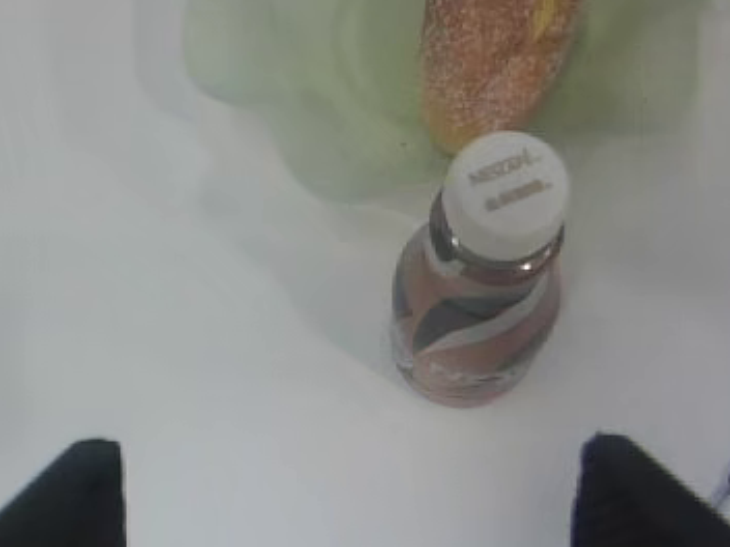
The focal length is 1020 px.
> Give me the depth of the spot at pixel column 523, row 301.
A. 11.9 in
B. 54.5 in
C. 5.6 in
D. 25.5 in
A
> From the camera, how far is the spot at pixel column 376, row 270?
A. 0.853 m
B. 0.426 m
B
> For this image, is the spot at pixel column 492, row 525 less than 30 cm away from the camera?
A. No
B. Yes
A
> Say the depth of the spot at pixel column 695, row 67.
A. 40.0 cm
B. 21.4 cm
A
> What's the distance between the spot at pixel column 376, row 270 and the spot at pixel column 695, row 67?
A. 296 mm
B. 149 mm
B
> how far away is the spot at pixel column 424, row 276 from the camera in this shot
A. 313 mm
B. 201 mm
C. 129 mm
A
